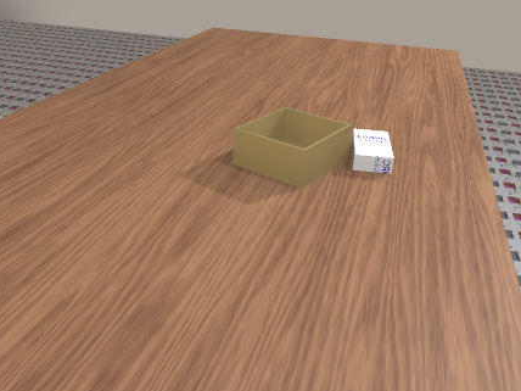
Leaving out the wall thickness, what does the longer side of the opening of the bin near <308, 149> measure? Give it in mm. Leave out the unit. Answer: 83
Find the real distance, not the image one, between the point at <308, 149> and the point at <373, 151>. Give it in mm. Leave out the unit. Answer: 85
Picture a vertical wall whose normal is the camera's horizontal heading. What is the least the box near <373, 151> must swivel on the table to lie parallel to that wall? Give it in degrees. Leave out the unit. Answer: 82
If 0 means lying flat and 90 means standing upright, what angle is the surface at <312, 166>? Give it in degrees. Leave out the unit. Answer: 90
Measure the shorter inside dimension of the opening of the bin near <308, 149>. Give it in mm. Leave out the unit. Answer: 75
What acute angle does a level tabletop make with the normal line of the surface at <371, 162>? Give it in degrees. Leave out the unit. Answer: 1
